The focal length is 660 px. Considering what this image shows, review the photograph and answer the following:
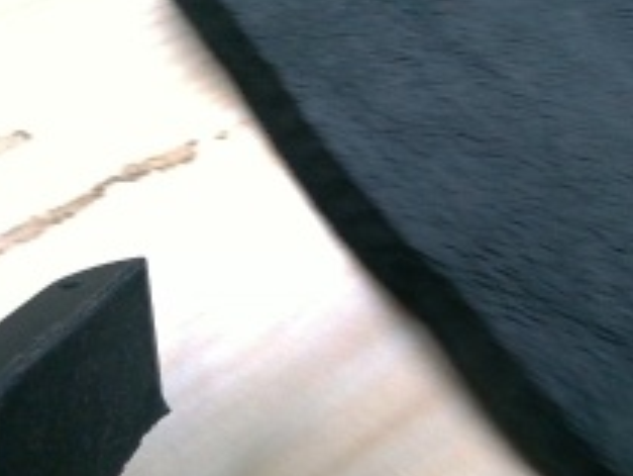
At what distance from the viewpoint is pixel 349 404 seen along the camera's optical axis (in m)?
0.12

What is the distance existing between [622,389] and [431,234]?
1.85 inches

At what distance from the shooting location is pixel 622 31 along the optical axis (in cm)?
15.6

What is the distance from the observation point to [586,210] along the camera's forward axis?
133 millimetres

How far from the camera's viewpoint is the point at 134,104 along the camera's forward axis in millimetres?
156

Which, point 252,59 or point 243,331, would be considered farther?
point 252,59

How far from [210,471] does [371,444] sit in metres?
0.03

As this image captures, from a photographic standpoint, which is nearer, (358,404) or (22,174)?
(358,404)

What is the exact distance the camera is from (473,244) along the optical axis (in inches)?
5.17

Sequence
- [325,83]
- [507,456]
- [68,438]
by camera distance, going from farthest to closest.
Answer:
[325,83], [507,456], [68,438]

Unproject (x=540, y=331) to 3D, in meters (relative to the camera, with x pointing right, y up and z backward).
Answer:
(0.043, -0.018, -0.121)

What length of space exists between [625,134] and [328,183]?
0.07 metres

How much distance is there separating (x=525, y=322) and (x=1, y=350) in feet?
0.29

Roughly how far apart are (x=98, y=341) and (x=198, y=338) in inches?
1.83

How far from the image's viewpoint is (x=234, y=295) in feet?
0.43

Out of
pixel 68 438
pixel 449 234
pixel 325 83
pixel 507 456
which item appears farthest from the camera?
pixel 325 83

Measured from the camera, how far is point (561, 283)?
0.12 m

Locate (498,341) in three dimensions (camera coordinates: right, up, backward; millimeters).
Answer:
(34, -20, -121)

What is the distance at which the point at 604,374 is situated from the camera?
0.12 m

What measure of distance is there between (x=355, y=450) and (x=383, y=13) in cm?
10.6

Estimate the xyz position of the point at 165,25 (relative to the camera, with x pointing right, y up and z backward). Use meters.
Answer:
(-0.036, 0.052, -0.168)

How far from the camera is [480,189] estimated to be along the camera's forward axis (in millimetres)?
137

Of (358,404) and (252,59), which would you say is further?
(252,59)
